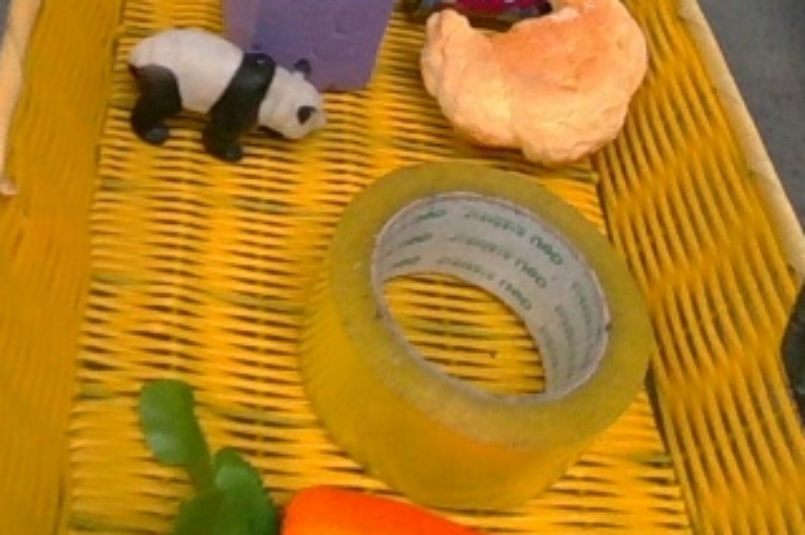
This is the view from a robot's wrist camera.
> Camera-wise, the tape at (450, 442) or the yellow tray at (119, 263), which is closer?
the tape
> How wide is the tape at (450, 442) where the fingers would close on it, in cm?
I'd estimate 10.5 cm.
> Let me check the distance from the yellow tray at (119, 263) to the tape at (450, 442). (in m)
I get 0.137 m.
